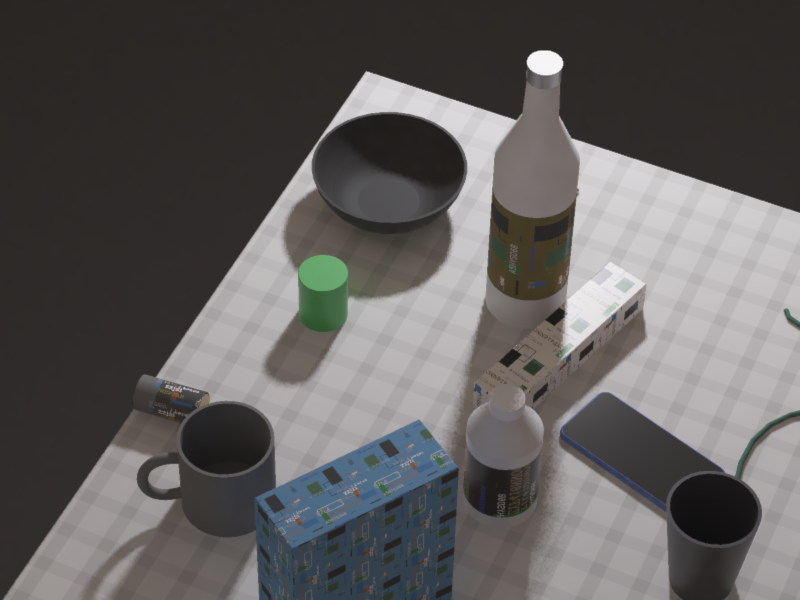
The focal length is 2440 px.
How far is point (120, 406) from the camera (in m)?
3.403
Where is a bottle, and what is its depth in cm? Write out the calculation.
Pixel: (502, 459)
Edges: (465, 453), (540, 458)
Apparent size = sqrt((540 - 465)**2 + (458 - 453)**2) = 75 px
Actual size ~ 6.3 cm
Depth = focal length * actual size / apparent size = 2440 * 6.3 / 75 = 205.0 cm
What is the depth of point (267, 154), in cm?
373.8
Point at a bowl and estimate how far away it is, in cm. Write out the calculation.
Pixel: (389, 171)
Edges: (312, 173), (466, 173)
Apparent size = 466 - 312 = 154 px
Actual size ~ 14.8 cm
Depth = focal length * actual size / apparent size = 2440 * 14.8 / 154 = 234.5 cm
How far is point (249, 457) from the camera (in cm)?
214.7
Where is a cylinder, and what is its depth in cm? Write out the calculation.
Pixel: (323, 293)
Edges: (323, 255), (323, 331)
Apparent size = 331 - 255 = 76 px
Actual size ~ 7.1 cm
Depth = focal length * actual size / apparent size = 2440 * 7.1 / 76 = 227.9 cm
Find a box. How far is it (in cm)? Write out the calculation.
Pixel: (566, 337)
Edges: (541, 324), (578, 366)
Apparent size = sqrt((578 - 541)**2 + (366 - 324)**2) = 56 px
Actual size ~ 5.1 cm
Depth = focal length * actual size / apparent size = 2440 * 5.1 / 56 = 222.2 cm
